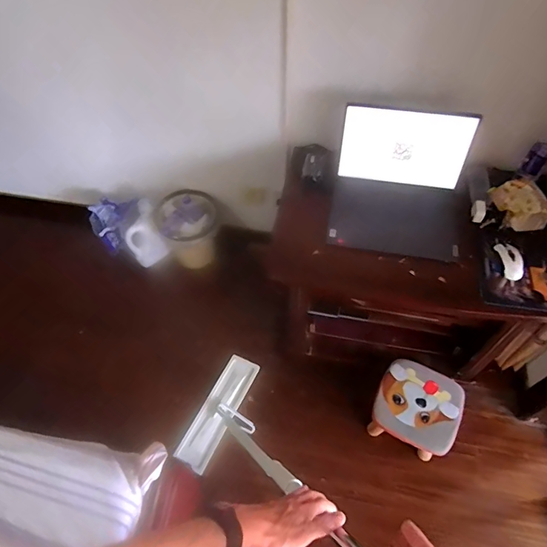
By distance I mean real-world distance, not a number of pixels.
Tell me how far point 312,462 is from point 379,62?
3.957ft

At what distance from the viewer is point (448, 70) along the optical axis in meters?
1.054

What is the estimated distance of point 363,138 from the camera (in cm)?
116.8

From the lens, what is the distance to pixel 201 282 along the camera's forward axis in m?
1.707

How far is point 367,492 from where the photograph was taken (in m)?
1.292

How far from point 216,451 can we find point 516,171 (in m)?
1.259

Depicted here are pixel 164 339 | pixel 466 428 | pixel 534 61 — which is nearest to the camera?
pixel 534 61

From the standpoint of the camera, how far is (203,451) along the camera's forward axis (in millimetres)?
1373

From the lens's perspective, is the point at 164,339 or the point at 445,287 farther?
the point at 164,339

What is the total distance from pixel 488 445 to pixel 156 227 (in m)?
1.472

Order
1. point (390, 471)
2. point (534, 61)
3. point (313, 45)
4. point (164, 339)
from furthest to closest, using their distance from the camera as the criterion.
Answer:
1. point (164, 339)
2. point (390, 471)
3. point (313, 45)
4. point (534, 61)

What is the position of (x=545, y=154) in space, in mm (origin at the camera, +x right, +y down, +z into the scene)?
(748, -327, 1156)

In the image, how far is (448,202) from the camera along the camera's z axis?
1.217 meters

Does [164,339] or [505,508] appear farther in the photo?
[164,339]

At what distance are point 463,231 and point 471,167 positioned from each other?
0.187 m

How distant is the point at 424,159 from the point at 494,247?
30.5 centimetres

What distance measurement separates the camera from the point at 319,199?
1.267 metres

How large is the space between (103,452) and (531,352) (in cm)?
129.9

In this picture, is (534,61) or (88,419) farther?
(88,419)

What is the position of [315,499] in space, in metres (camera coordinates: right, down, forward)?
(0.057, 0.311, 0.578)

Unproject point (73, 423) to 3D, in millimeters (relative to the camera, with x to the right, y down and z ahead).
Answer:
(-806, 603, 1692)

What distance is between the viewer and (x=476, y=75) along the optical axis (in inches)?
40.92

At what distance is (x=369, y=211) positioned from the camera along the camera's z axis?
4.088ft
